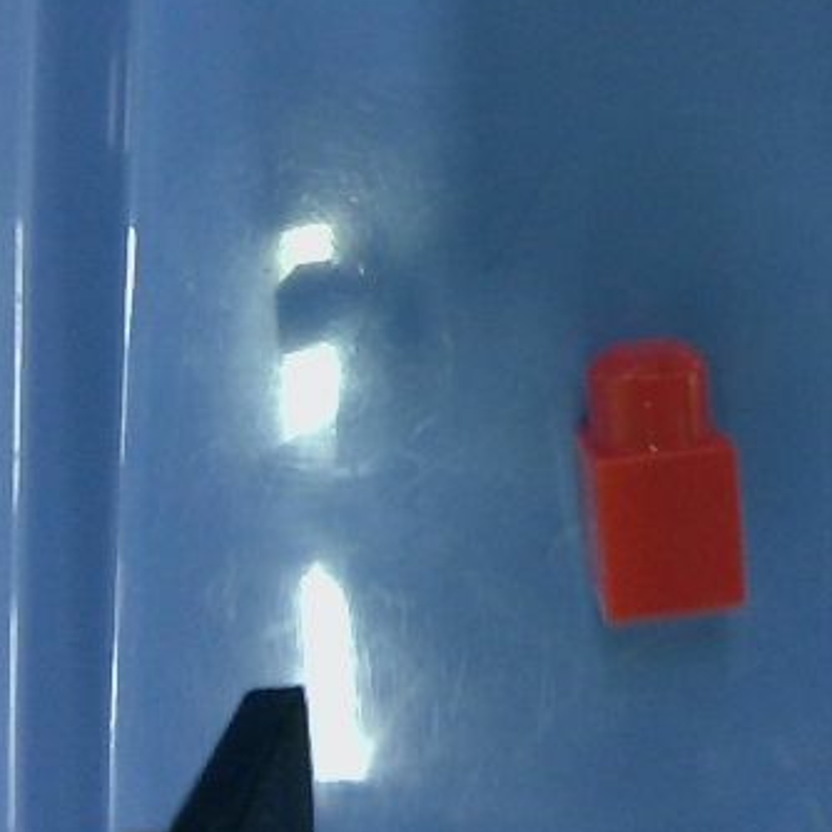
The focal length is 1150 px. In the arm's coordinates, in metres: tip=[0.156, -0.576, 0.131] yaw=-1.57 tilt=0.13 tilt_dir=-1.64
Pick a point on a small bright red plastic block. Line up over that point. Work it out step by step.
Small bright red plastic block: at (663, 516)
Where the gripper would land: (548, 459)
Gap right in the image ≈ 0.021 m
Gap up in the image ≈ -0.004 m
Image right, in the arm's axes = (cos(yaw), sin(yaw)) = (cos(-1.57), sin(-1.57)) = (0.001, -1.000)
Image up, in the arm's axes = (-sin(yaw), cos(yaw)) = (1.000, 0.001)
Move = gap right × image right + gap up × image up = 0.021 × (0.001, -1.000) + (-0.004) × (1.000, 0.001) = (-0.004, -0.021) m
New position = tip + move = (0.156, -0.576) + (-0.004, -0.021) = (0.152, -0.597) m
Distance to move = √((-0.004)² + (-0.021)²) = 0.021 m
Lined up to begin with (within 0.02 m)? 0.021 ≥ 0.02, so no
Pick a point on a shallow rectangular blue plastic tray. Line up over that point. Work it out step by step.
Shallow rectangular blue plastic tray: at (384, 63)
Where the gripper would land: (548, 459)
Gap right in the image ≈ -0.037 m
Gap up in the image ≈ 0.098 m
Image right, in the arm's axes = (cos(yaw), sin(yaw)) = (cos(-1.57), sin(-1.57)) = (0.001, -1.000)
Image up, in the arm's axes = (-sin(yaw), cos(yaw)) = (1.000, 0.001)
Move = gap right × image right + gap up × image up = -0.037 × (0.001, -1.000) + 0.098 × (1.000, 0.001) = (0.098, 0.037) m
New position = tip + move = (0.156, -0.576) + (0.098, 0.037) = (0.254, -0.539) m
Distance to move = √(0.098² + 0.037²) = 0.105 m
Lined up to begin with (within 0.02 m)? 0.105 ≥ 0.02, so no
